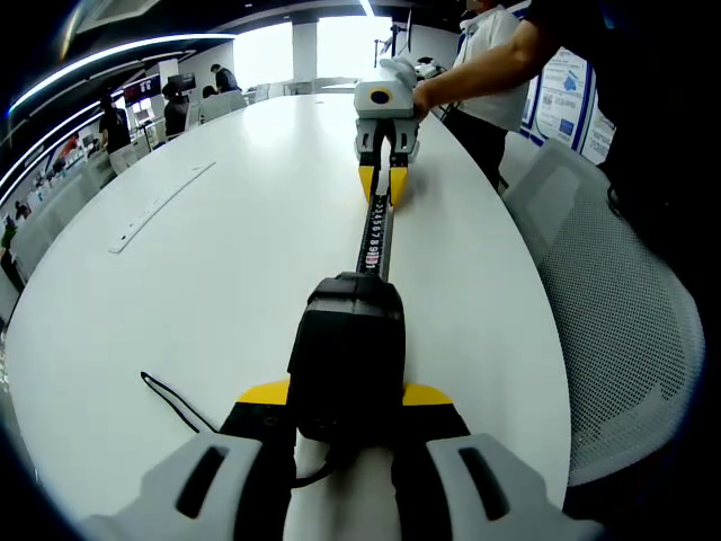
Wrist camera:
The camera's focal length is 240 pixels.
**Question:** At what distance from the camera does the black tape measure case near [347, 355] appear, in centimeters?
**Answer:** 8.3 centimeters

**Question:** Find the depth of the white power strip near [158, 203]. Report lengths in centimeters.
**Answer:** 31.0 centimeters

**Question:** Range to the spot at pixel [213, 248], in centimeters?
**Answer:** 23.2 centimeters

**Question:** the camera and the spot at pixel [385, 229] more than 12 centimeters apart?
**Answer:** yes

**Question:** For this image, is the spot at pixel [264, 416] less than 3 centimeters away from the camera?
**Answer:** no

